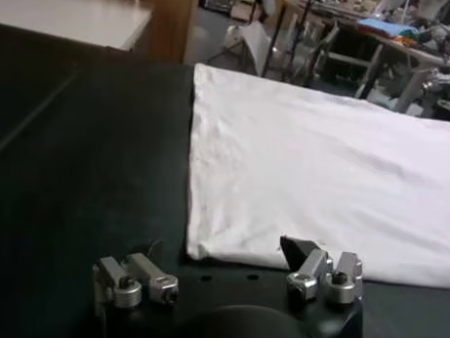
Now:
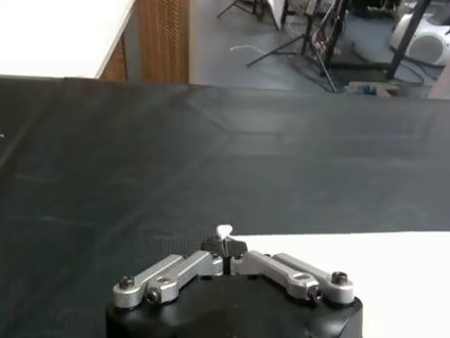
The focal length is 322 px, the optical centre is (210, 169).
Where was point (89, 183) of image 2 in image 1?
[127, 89]
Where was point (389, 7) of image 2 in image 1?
[354, 79]
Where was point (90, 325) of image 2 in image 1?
[131, 130]
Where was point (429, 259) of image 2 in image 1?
[302, 145]
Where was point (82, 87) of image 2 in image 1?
[119, 52]
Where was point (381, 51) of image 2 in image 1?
hidden
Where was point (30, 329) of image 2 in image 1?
[102, 125]
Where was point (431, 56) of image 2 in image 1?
hidden
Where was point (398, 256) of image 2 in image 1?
[286, 141]
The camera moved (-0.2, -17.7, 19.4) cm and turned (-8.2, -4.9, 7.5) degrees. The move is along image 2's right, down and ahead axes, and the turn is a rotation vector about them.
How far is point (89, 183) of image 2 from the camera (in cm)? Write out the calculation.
Same point in image 1: (127, 89)
Lens distortion: small
Without the rotation = (127, 89) rotated by (8.2, 4.9, -7.5) degrees = (140, 50)
Shift in y = 50 - 183 = -133 px
Pixels from centre = 50 - 169 = -119 px
Depth = (focal length * move down - pixels from centre * move ahead) / shift = (322 * (-17.7) - (-119) * 19.4) / (-133) = (-5699.4 - (-2308.6)) / (-133) = -3390.8 / (-133) = 25.5 cm
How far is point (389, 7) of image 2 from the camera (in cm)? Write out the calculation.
Same point in image 1: (354, 79)
Lens distortion: small
Without the rotation = (354, 79) rotated by (8.2, 4.9, -7.5) degrees = (380, -1)
Shift in x = 380 - 389 = -9 px, too small to triangulate
Depth by eye: about 329.1 cm
